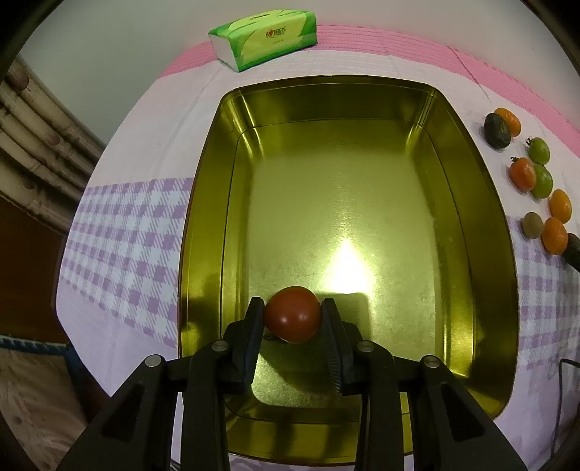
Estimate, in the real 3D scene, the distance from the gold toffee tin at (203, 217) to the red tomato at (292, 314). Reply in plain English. The straight-line distance between the gold toffee tin at (203, 217) and the red tomato at (292, 314) is 72 millimeters.
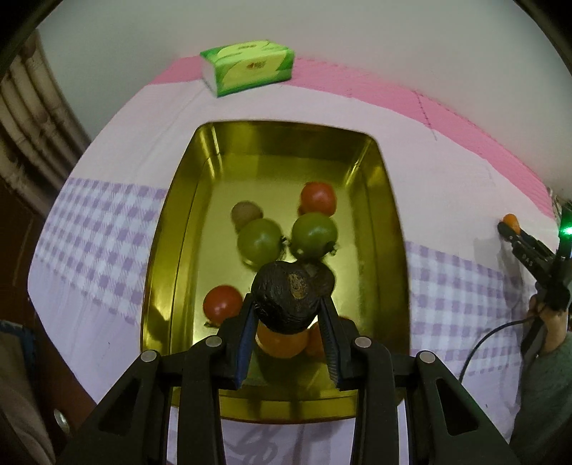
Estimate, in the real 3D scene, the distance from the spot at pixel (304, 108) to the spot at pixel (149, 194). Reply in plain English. The straight-line distance between the spot at pixel (304, 108) and the spot at pixel (149, 194) is 230 millimeters.
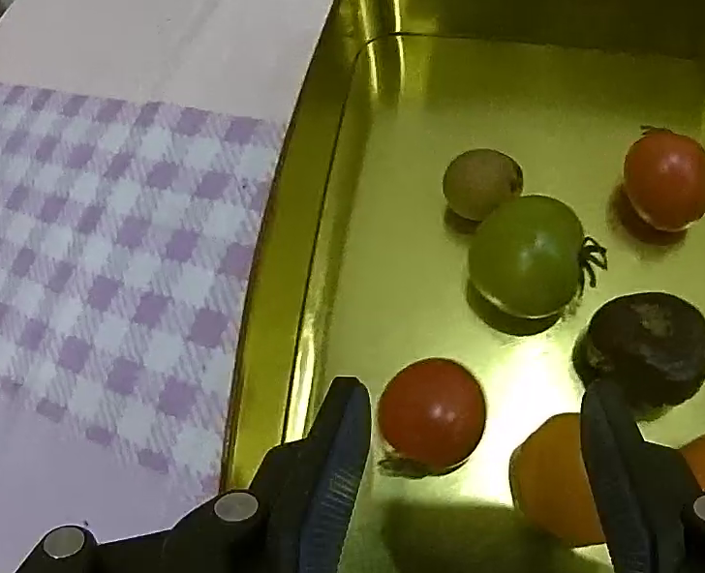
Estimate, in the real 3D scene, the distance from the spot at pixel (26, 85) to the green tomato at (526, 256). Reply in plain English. The straight-line distance between the spot at pixel (26, 85) and the green tomato at (526, 256) is 271 millimeters.
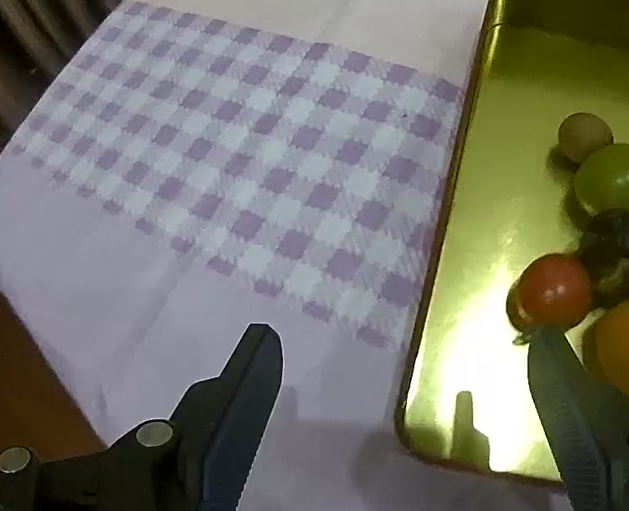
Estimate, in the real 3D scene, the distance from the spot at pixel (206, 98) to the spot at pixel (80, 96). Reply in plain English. The straight-line distance between the spot at pixel (206, 98) and the spot at pixel (80, 96) is 97 millimeters.
